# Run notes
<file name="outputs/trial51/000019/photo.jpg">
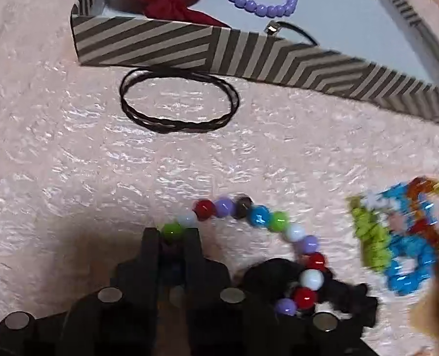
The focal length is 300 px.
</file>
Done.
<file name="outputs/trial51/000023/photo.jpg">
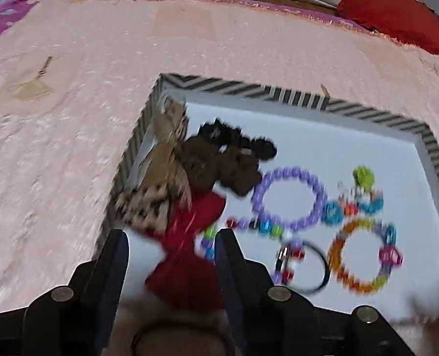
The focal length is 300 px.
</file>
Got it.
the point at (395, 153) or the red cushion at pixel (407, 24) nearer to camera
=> the point at (395, 153)
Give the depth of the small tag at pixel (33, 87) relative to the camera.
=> 31.5 centimetres
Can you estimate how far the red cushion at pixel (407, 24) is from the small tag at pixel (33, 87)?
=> 78.4 centimetres
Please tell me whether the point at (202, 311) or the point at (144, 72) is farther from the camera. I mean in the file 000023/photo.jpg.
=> the point at (144, 72)
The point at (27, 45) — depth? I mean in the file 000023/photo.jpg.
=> 37.2 centimetres
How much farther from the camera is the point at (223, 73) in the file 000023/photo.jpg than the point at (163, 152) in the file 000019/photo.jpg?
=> 22.2 centimetres
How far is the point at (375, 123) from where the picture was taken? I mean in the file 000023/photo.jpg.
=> 31.4 centimetres
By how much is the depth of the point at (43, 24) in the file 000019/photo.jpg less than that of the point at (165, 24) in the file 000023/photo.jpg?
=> 26.9 centimetres
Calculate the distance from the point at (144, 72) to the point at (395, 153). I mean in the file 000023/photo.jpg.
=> 32.4 centimetres
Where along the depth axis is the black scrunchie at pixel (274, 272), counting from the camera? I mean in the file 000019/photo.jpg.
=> 11.7 centimetres
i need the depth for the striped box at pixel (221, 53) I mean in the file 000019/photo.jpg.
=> 15.8 centimetres
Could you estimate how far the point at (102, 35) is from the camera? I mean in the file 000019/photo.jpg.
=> 14.1 centimetres
